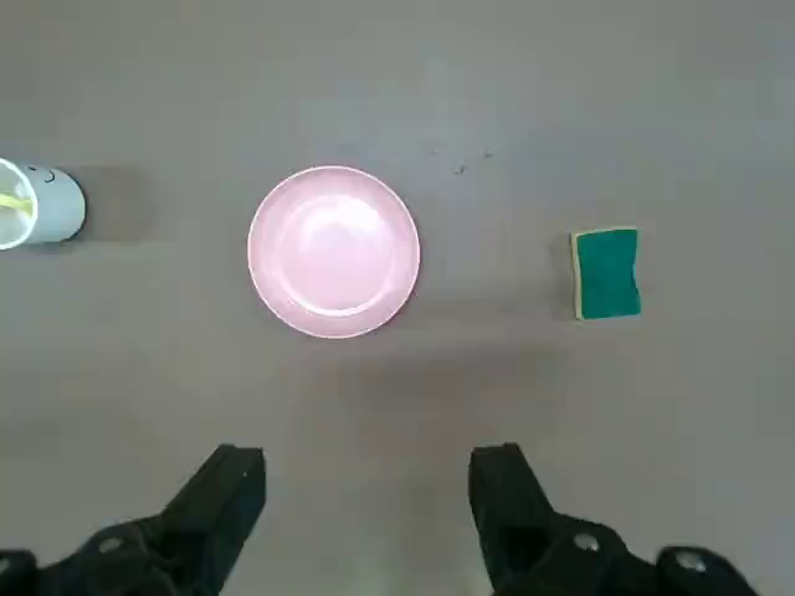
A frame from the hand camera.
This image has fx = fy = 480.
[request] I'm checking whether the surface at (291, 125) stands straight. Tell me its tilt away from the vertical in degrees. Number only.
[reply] 90
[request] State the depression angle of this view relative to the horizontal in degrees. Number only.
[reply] 81
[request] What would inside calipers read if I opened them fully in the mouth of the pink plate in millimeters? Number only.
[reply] 185
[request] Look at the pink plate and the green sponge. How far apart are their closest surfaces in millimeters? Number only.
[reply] 175
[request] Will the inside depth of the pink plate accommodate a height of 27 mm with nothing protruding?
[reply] no
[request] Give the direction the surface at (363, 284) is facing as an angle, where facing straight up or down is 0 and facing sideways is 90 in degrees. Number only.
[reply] 1
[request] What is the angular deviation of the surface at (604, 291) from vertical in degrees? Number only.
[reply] 87
